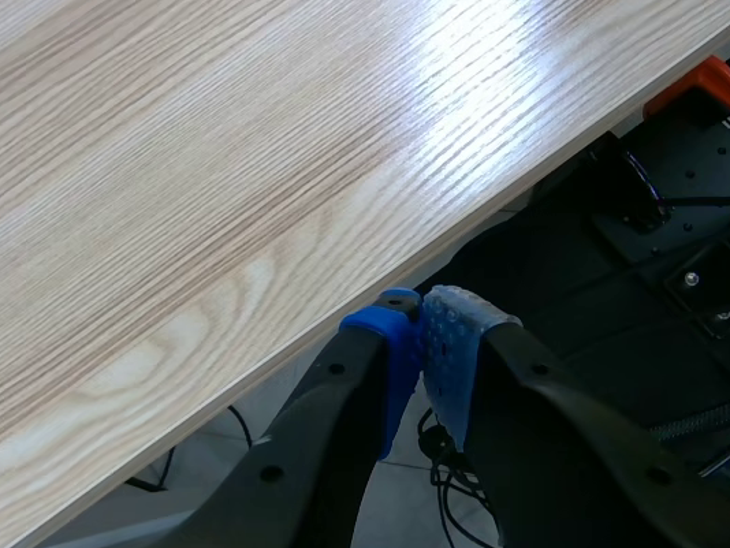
depth check: the surface at 28,179 vs the surface at 641,421, which is farther
surface at 641,421
Where along the depth axis is the surface at 226,398, counting from the camera (cm)? Leave out the unit.
19.1
What's the spatial distance between the surface at 60,263 and the surface at 38,172 (cm)? Leave out the unit.
4.5
depth of the surface at 451,59
[cm] Leave out the unit.
20.7
